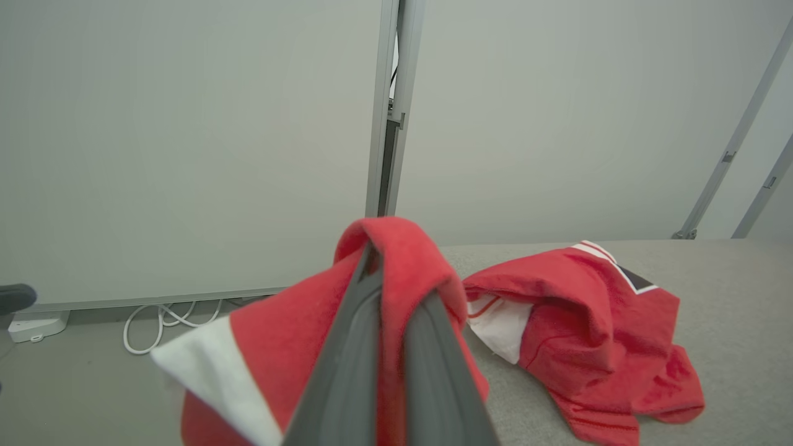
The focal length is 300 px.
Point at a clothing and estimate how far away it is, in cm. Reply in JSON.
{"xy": [573, 318], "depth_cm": 21.3}
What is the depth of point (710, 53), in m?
0.732
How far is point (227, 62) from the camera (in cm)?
50.0
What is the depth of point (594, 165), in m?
0.810
